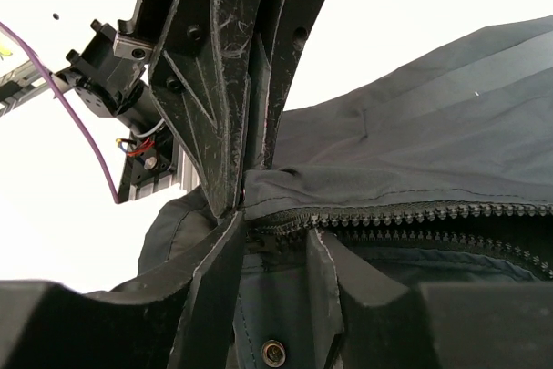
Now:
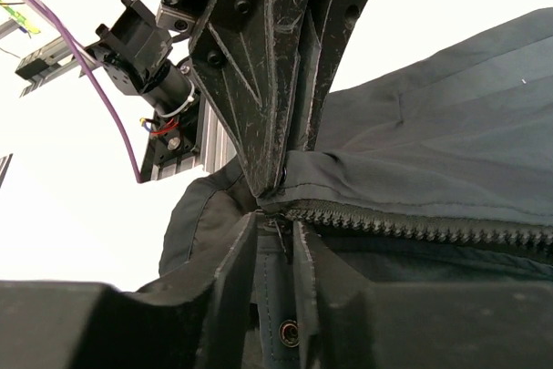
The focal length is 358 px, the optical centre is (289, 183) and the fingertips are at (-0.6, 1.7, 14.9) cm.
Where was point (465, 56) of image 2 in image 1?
[423, 71]
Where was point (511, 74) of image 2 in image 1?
[465, 87]
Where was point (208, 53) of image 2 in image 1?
[166, 79]
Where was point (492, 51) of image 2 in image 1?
[447, 66]
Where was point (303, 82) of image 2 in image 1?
[256, 103]
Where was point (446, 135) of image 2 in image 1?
[407, 147]
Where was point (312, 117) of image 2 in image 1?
[267, 136]
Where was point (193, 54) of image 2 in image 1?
[152, 80]
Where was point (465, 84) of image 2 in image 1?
[424, 98]
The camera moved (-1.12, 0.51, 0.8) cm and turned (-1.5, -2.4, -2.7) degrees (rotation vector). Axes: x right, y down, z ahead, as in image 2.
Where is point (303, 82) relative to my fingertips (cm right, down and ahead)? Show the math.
Same point in image 1: (256, 103)
Lens distortion: small
Without the rotation = (256, 103) rotated by (1.5, 2.4, 2.7) degrees = (275, 92)
Shift in x = 275 - 303 = -28 px
Pixels from centre = 275 - 289 = -14 px
Depth = (focal length * move right - pixels from centre * move ahead) / shift = (358 * (-1.12) - (-14) * 0.8) / (-28) = (-400.96 - (-11.2)) / (-28) = -389.76 / (-28) = 13.9 cm
Right of the camera = (x - centre x) * depth / focal length = (303 - 289) * 13.9 / 358 = 0.5 cm
Down from the camera = (y - centre y) * depth / focal length = (82 - 183) * 13.9 / 358 = -3.9 cm
From the fingertips = (right, down, depth) - fingertips = (0.5, -3.9, 13.9) - (-0.6, 1.7, 14.9) = (1.1, -5.6, -1.0) cm
Would the fingertips close on that exact spot? no
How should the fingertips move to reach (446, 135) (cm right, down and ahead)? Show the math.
Same point in image 1: (407, 147)
Lens distortion: small, but the parallax is too slight for a reliable depth
Depth ≈ 24.7 cm
Right of the camera = (x - centre x) * depth / focal length = (446 - 289) * 24.7 / 358 = 10.8 cm
Down from the camera = (y - centre y) * depth / focal length = (135 - 183) * 24.7 / 358 = -3.3 cm
From the fingertips = (right, down, depth) - fingertips = (10.8, -3.3, 24.7) - (-0.6, 1.7, 14.9) = (11.4, -5.0, 9.8) cm
Would the fingertips close on that exact spot? no
